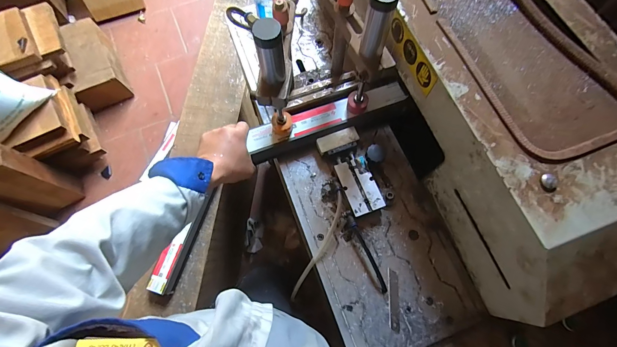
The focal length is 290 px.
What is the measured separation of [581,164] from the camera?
383 millimetres

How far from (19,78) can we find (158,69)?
64.1 centimetres

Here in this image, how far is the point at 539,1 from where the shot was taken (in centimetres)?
48.3

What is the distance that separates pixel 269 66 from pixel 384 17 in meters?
0.165

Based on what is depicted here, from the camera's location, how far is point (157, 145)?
164.8 cm

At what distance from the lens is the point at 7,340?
0.648ft

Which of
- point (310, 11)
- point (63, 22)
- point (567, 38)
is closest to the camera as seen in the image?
point (567, 38)

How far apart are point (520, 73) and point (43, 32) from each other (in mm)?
1906

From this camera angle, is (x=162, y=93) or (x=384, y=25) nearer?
(x=384, y=25)

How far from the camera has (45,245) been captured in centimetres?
28.4

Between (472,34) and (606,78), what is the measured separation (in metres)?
0.195

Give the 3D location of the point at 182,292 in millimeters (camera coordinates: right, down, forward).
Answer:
(-368, 348, 859)

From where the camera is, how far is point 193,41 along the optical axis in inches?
72.96

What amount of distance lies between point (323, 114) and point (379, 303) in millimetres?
377

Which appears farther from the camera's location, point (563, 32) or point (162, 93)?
point (162, 93)

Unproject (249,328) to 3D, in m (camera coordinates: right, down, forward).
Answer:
(-0.068, 0.179, 0.340)

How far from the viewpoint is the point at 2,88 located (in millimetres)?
1154

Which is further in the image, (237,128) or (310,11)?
(310,11)

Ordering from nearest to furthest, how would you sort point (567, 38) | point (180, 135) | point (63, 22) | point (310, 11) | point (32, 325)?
point (32, 325) → point (567, 38) → point (310, 11) → point (180, 135) → point (63, 22)

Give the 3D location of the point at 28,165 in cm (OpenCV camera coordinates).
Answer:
(-113.6, -3.4, 119.0)

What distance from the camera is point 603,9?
1198mm

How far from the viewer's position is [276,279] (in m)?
0.790

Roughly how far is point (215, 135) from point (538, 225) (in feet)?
1.680
